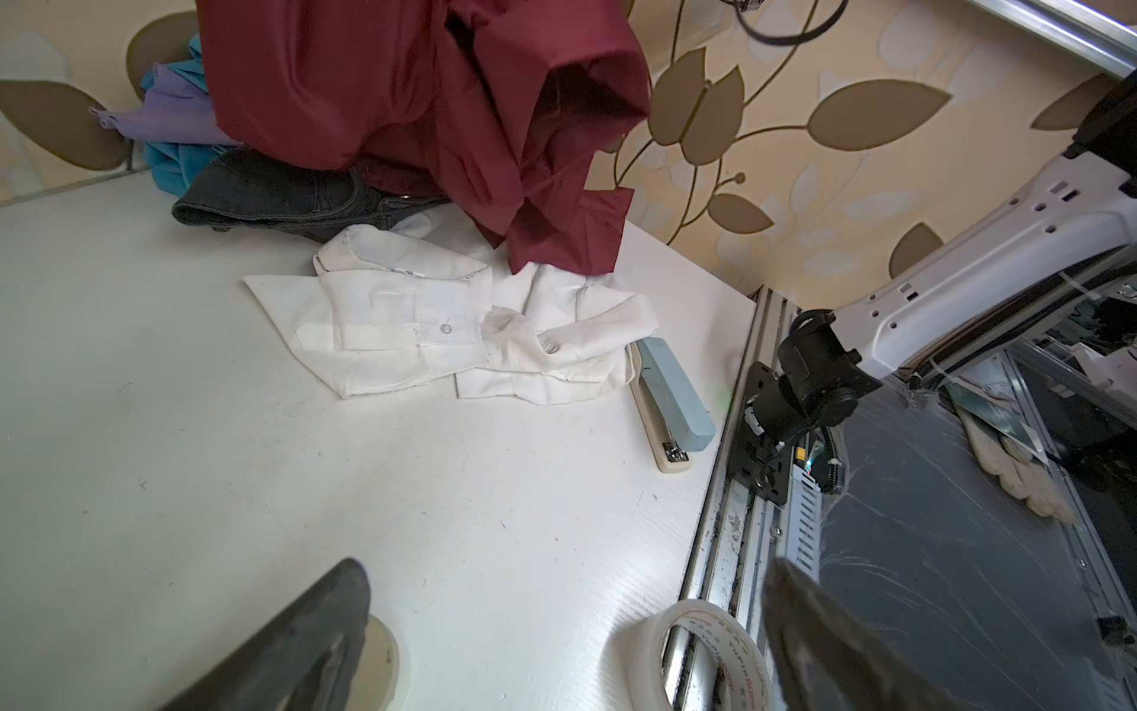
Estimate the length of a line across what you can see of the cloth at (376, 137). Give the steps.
Actual size ~ 32.4 cm
Opposite edges: (233, 137), (619, 137)
Size in pixels = 619 - 233 = 386 px
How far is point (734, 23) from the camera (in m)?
0.537
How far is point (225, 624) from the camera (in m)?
0.250
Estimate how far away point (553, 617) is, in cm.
30.9
